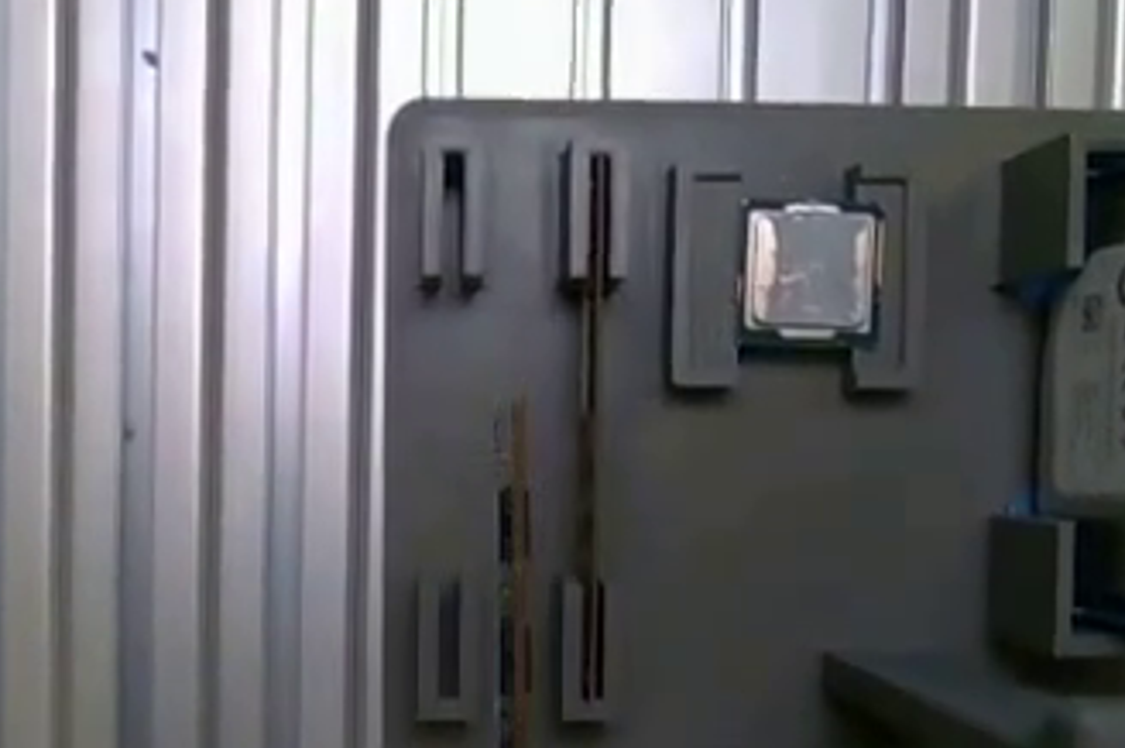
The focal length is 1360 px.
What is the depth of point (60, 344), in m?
0.35
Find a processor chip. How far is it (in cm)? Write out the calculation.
Pixel: (811, 252)
Edge pixels: (811, 204), (811, 344)
Size in pixels = 344 - 204 = 140 px
True size: about 3.5 cm
Distance from the camera = focal length * true size / size in pixels = 1360 * 3.5 / 140 = 34.0 cm
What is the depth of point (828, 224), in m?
0.34
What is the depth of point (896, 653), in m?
0.36
